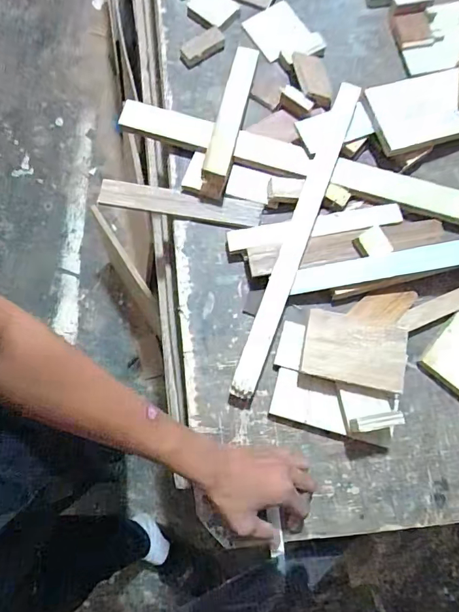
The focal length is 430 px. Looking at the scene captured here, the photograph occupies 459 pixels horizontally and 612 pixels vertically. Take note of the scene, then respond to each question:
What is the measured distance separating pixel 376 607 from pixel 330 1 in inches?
60.11

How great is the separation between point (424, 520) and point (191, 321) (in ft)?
1.261

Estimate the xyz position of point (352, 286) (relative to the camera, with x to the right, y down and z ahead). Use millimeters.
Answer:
(162, -25, 569)

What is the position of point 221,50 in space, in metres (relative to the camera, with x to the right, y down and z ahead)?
(-0.013, -0.390, 0.665)

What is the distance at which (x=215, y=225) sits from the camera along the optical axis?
0.607 m

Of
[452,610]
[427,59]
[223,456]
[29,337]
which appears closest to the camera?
[29,337]

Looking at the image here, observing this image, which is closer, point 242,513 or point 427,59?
point 242,513

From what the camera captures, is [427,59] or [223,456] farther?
[427,59]

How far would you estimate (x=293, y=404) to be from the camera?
54.5 cm

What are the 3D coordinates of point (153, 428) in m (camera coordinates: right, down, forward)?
(-0.074, 0.120, 0.420)

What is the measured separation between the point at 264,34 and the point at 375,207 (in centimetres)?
33.5

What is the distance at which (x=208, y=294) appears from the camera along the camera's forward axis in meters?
0.594

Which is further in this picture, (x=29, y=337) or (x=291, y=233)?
(x=291, y=233)

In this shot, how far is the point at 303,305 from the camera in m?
0.592

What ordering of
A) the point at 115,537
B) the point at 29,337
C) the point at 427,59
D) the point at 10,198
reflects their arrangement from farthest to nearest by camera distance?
1. the point at 10,198
2. the point at 115,537
3. the point at 427,59
4. the point at 29,337

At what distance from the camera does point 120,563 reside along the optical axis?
1.152 metres

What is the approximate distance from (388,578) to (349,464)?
1.018 metres

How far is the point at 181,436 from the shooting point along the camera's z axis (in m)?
0.434

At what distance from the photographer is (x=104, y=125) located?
161.1 cm

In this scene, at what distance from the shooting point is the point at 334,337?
1.749 ft

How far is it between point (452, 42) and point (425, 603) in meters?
1.459

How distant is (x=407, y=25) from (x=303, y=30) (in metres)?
0.162

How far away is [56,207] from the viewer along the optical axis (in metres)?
1.548
